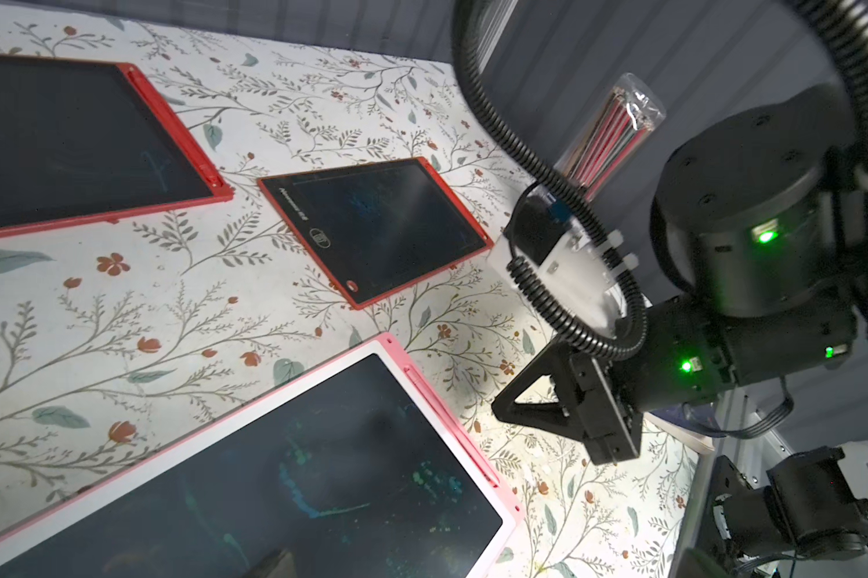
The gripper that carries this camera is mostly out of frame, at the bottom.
On the wrist cam picture, the red tablet seen at (59,143) is away from where the fingers aim, vertically, by 8 cm up.
Centering the tool tip on the red tablet seen at (59,143) calls for a sideways translation of 29 cm left.
The along-axis distance from the fingertips to the red tablet seen at (59,143) works out to 24 cm.
